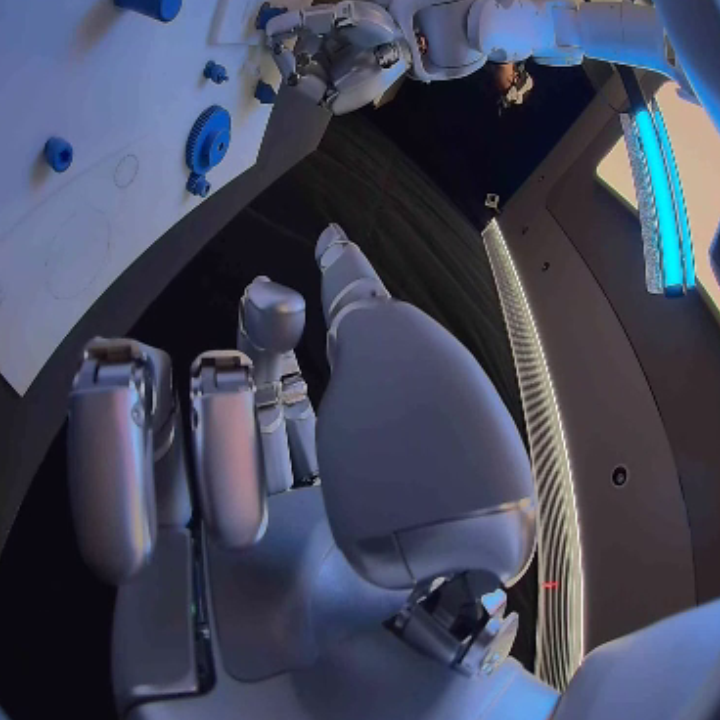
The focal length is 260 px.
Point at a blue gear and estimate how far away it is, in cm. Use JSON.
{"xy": [210, 135], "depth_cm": 21.0}
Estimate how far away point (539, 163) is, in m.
2.080
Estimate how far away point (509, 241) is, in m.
2.107
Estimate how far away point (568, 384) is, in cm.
114.2
